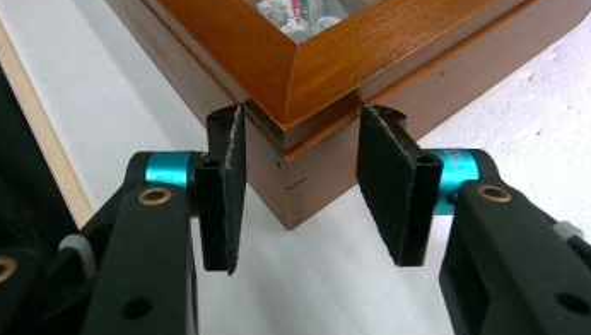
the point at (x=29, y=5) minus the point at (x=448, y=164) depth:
12.7 cm
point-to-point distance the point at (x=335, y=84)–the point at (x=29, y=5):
22.0 cm
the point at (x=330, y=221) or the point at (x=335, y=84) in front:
The point at (x=335, y=84)
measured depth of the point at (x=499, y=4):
11.8 cm
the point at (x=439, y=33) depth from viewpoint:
10.7 cm
